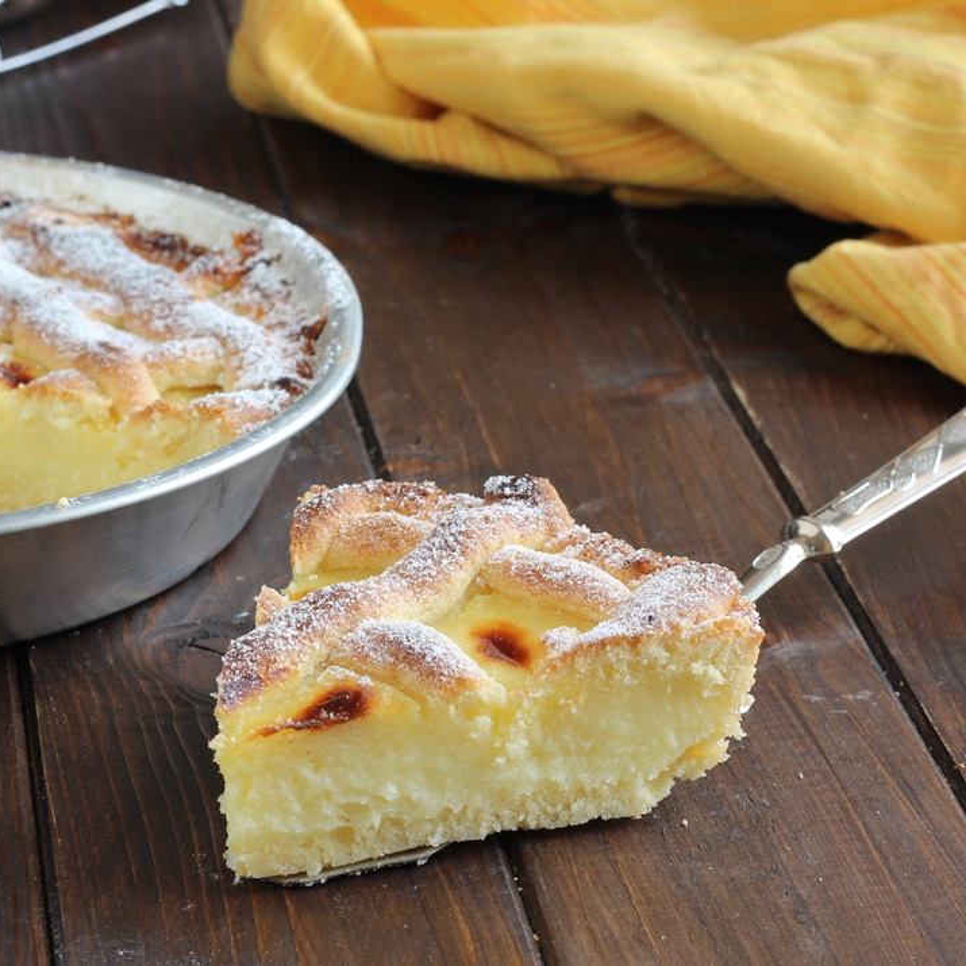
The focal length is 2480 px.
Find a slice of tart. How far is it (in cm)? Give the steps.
Position in the image: (469, 676)
Edges: (220, 726), (755, 622)
Size in the image = √((755 - 220)² + (726 - 622)²) = 545 px
Actual size ≈ 11.5 cm
Depth = focal length · actual size / size in the image = 2480 · 11.5 / 545 = 52.3 cm
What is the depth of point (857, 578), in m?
0.619
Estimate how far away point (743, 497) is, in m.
0.650
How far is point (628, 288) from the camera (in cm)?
75.0
